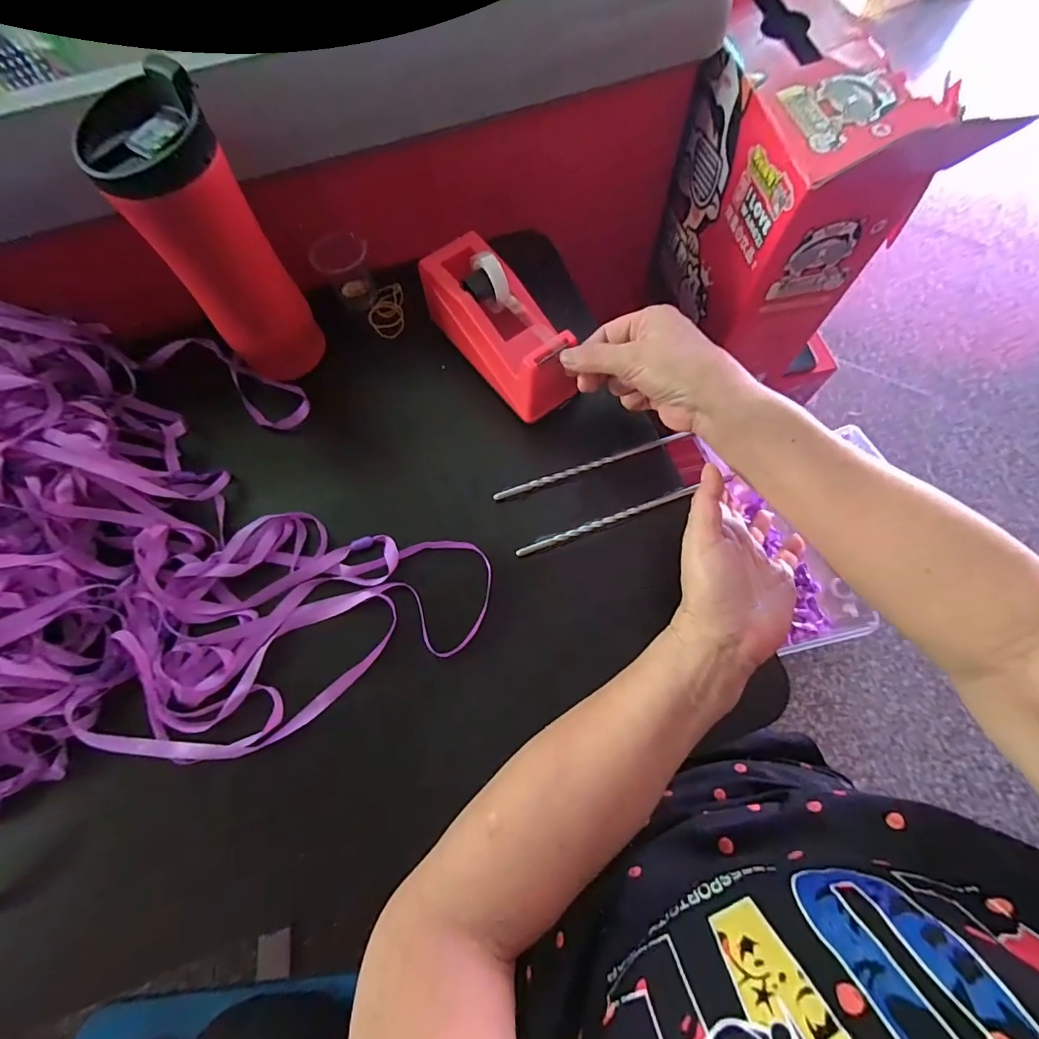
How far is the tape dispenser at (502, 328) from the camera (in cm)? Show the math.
Edges: (429, 254), (566, 402)
Real size ≈ 16.3 cm
Size in pixels = sqrt((566 - 429)^2 + (402 - 254)^2) = 202 px
Focal length ≈ 490 px
Distance = focal length * real size / size in pixels = 490 * 16.3 / 202 = 39.5 cm
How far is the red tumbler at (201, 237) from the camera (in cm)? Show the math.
Edges: (121, 81), (277, 381)
Real size ≈ 24.9 cm
Size in pixels = sqrt((277 - 121)^2 + (381 - 81)^2) = 338 px
Distance = focal length * real size / size in pixels = 490 * 24.9 / 338 = 36.1 cm
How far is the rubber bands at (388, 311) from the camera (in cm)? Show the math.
Edges: (386, 285), (388, 339)
Real size ≈ 5.2 cm
Size in pixels = sqrt((388 - 386)^2 + (339 - 285)^2) = 54 px
Distance = focal length * real size / size in pixels = 490 * 5.2 / 54 = 47.2 cm
